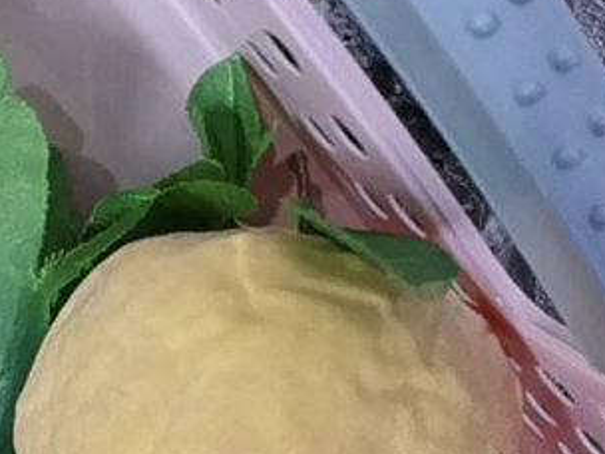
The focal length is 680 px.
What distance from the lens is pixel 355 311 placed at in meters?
0.073

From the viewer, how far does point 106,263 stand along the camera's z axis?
84 millimetres

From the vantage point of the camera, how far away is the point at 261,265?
0.247ft

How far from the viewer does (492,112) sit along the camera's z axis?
49mm

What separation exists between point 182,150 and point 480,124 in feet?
0.280

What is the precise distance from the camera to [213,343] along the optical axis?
6.9cm

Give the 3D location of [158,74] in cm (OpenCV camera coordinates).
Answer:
(-2.7, -2.8, 12.4)

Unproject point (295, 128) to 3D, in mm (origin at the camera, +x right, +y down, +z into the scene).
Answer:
(-1, -17, 114)

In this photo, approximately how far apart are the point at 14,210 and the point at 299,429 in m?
0.061

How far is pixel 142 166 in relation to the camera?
0.416 feet

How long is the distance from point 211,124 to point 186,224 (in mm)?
17

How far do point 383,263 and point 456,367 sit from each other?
15 mm

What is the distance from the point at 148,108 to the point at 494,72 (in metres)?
0.089

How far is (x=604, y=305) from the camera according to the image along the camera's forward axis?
0.056 m

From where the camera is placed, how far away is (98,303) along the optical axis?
0.254 feet

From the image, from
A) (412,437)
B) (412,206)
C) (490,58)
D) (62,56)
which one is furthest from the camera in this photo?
(62,56)

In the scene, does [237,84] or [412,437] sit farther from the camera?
[237,84]

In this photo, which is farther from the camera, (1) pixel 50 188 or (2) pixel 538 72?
(1) pixel 50 188

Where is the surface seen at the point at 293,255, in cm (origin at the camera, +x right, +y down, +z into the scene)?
(-0.1, 0.3, 7.7)

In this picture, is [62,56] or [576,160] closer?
[576,160]

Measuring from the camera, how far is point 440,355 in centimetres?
7.6

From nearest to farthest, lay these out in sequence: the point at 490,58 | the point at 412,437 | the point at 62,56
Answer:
1. the point at 490,58
2. the point at 412,437
3. the point at 62,56
